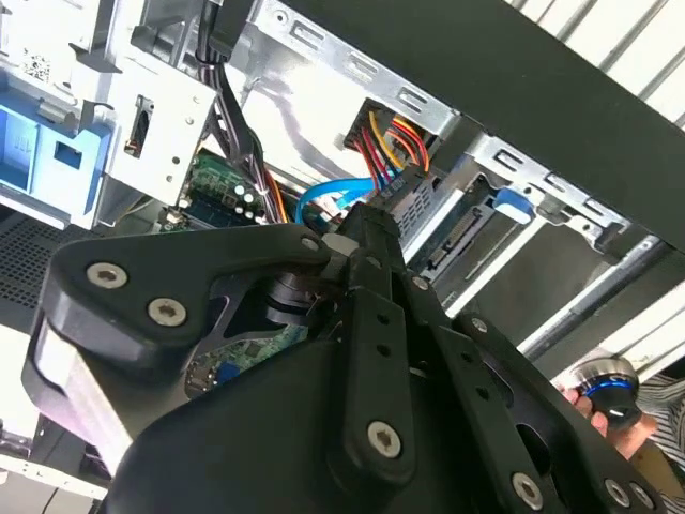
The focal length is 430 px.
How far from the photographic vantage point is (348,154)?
0.350 meters

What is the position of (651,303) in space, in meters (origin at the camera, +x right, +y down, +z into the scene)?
(0.147, 0.023, 0.198)

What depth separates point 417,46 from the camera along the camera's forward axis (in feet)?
0.477

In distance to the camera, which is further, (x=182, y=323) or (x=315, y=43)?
(x=315, y=43)

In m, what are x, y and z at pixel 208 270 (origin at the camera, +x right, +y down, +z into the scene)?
(-0.027, 0.003, 0.085)

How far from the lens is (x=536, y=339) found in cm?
22.5

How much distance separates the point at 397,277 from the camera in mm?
127

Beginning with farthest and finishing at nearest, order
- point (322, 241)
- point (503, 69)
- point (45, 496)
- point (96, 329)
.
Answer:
point (45, 496), point (503, 69), point (322, 241), point (96, 329)

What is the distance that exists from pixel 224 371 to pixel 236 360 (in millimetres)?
18

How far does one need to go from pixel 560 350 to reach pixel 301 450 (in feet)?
0.650

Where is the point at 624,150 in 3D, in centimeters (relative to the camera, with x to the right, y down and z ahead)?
(10.8, -4.0, 16.0)

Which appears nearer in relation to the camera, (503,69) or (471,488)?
(471,488)

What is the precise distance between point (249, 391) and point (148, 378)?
1.7 centimetres

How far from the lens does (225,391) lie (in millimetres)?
68

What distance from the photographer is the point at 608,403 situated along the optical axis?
1.441 feet

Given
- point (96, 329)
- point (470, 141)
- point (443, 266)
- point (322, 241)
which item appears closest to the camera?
point (96, 329)

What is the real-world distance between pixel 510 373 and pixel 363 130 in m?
0.125

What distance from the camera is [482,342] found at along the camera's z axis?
4.33 inches

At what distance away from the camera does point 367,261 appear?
11.7 cm

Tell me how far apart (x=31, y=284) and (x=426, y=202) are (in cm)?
27.1

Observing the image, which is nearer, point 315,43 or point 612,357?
point 315,43

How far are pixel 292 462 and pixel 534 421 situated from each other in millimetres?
65

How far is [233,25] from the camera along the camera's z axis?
0.149 meters
